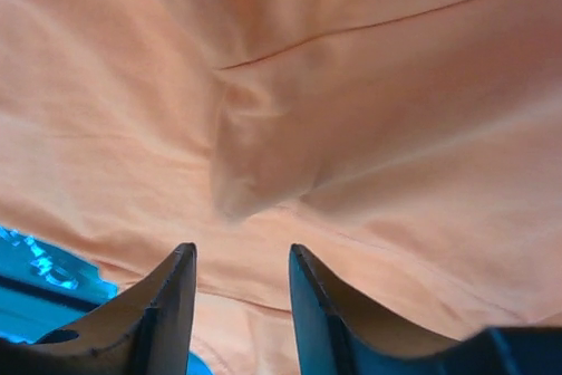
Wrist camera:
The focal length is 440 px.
**Question:** How far must the fingertips go to be at the cloth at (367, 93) in m? Use a full sentence.
**Answer:** From the fingertips, the distance to the cloth comes to 0.067 meters.

